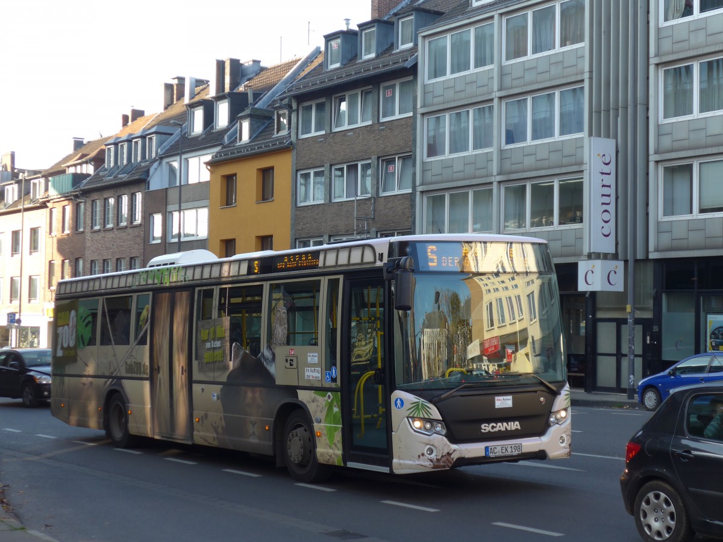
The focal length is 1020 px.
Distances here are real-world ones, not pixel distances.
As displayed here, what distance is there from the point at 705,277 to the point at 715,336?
171 centimetres

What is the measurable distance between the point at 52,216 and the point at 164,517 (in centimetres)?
6081

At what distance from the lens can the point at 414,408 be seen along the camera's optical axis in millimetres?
10570

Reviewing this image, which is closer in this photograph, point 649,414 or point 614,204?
point 649,414

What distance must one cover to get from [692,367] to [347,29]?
26.6 m

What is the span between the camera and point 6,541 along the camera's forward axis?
8.52 meters

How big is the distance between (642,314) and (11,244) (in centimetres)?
5426

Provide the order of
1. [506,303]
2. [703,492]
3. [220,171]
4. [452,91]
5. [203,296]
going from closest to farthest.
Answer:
[703,492] → [506,303] → [203,296] → [452,91] → [220,171]

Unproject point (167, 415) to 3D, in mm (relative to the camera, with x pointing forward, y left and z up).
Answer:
(15547, 2948, -2189)

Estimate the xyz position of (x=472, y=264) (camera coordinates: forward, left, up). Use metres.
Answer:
(11.18, -1.21, 0.08)

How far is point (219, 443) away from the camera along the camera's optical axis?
14.1 m

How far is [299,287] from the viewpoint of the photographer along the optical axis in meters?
12.6

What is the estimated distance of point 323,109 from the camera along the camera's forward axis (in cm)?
4375

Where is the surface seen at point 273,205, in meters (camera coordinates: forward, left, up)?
(45.81, 3.95, 2.95)

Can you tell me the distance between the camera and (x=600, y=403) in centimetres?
2845

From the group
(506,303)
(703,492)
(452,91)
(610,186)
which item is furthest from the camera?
(452,91)

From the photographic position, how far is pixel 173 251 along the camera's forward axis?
53000mm

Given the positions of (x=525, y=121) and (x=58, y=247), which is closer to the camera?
(x=525, y=121)

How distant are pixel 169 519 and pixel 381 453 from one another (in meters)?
2.31

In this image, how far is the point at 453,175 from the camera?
37.0m

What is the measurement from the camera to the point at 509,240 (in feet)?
37.8

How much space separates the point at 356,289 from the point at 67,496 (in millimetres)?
4186

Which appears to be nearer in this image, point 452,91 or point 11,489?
point 11,489
